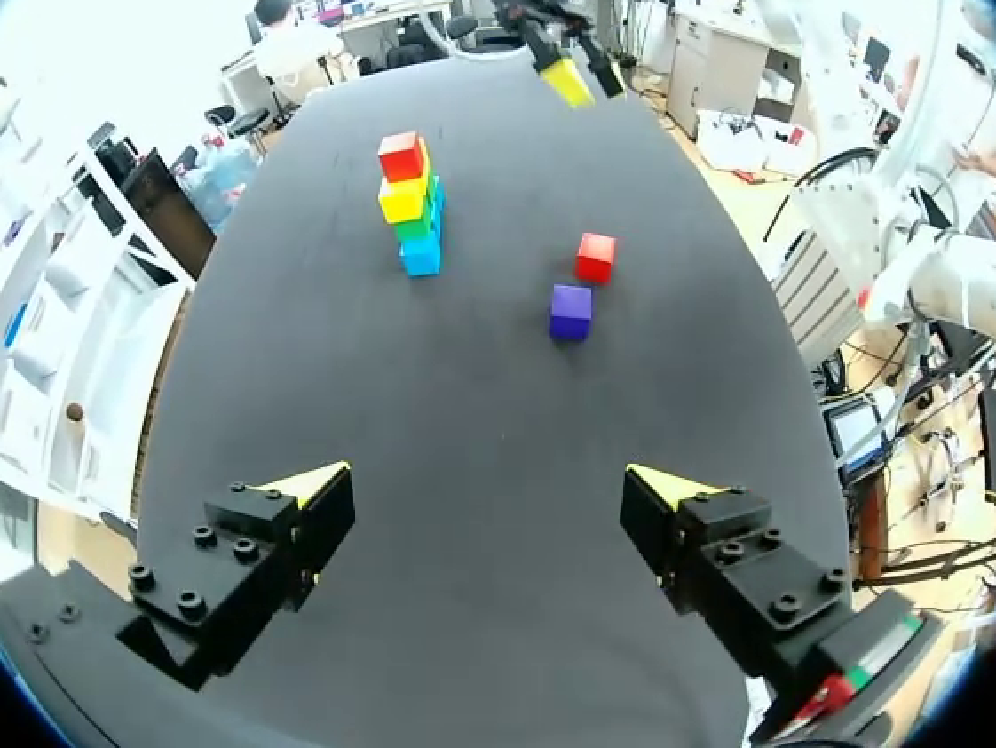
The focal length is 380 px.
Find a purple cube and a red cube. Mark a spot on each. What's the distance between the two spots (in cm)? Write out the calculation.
Purple cube: pixel (572, 302), depth ≈ 27.9 cm
Red cube: pixel (403, 151), depth ≈ 26.4 cm
Offset in the image plane ≈ 17.6 cm
Depth offset = 27.9 - 26.4 = 1.5 cm
Total distance = √(offset in the image plane² + depth offset²) = √(17.6² + 1.5²) = 17.7 cm
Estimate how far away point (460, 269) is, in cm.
34.7
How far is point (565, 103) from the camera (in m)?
0.51
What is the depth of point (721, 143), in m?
1.47
